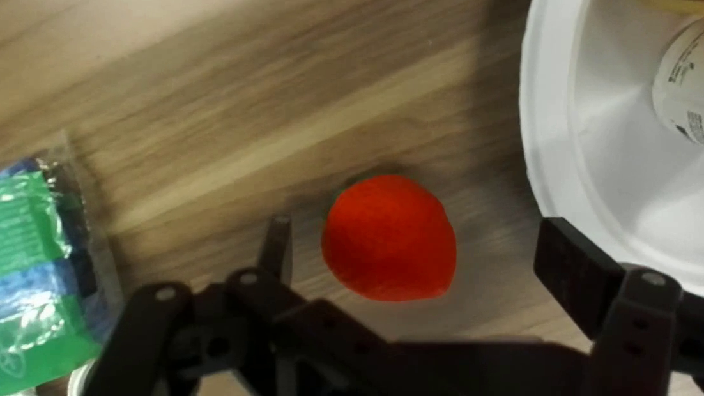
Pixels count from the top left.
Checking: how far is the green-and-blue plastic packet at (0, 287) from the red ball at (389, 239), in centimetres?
Straight line: 12.5 cm.
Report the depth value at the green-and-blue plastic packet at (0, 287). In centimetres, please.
The camera is 15.0 cm from the green-and-blue plastic packet at (0, 287).
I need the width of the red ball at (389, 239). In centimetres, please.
Maybe 4.4 cm.
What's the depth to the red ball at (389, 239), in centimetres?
Around 14.4 cm.
